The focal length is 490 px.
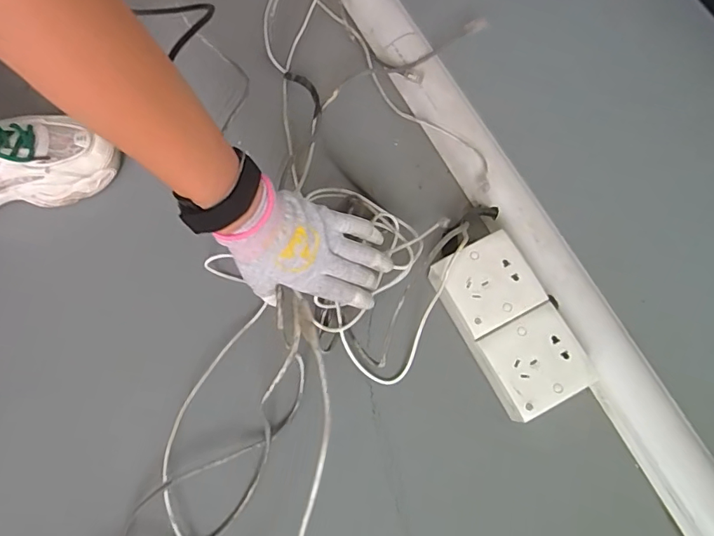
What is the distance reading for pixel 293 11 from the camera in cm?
63.8

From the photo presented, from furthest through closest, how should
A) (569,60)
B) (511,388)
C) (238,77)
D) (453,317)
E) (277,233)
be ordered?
(569,60) → (238,77) → (453,317) → (511,388) → (277,233)

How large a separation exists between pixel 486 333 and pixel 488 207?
0.15 meters

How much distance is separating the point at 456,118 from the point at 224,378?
389 mm

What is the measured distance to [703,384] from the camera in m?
0.70

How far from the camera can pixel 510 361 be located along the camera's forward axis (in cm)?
46.0

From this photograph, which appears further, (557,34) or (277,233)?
(557,34)

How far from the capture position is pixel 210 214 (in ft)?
1.11

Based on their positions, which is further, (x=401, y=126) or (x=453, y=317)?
(x=401, y=126)

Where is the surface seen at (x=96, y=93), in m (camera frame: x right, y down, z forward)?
(-0.131, -0.088, 0.243)

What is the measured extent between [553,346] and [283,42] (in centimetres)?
48.8

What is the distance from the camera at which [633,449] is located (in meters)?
0.47

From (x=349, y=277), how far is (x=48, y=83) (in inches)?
10.22

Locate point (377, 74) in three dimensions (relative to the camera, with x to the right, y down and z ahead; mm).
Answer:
(24, -234, 587)

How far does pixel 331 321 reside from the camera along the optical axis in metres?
0.49

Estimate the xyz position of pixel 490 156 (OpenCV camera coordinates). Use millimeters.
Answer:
(150, -126, 547)

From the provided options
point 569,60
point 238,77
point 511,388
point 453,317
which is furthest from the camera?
point 569,60

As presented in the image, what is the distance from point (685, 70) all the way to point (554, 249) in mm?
368

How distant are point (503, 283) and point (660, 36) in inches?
18.67

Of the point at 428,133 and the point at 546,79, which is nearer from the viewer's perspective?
the point at 428,133

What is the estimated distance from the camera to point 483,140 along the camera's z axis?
1.812 ft

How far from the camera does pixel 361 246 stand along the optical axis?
0.43 m

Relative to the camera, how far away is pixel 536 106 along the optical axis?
33.56 inches
